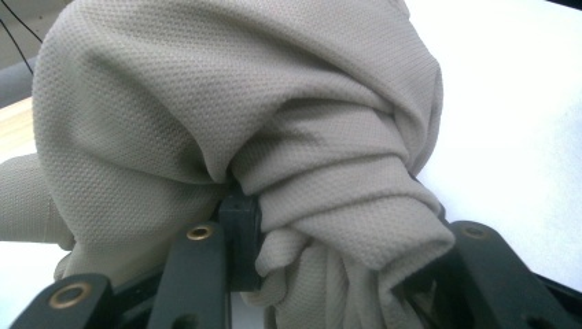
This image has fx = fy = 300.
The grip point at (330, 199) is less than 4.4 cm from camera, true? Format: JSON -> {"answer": false}
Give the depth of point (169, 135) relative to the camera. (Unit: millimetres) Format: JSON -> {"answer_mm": 71}
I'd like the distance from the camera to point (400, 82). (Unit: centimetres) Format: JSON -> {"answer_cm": 7}
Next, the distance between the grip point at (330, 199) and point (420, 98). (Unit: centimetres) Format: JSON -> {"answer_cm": 4}
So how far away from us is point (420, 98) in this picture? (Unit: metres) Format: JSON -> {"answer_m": 0.08}
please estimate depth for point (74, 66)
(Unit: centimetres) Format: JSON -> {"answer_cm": 6}
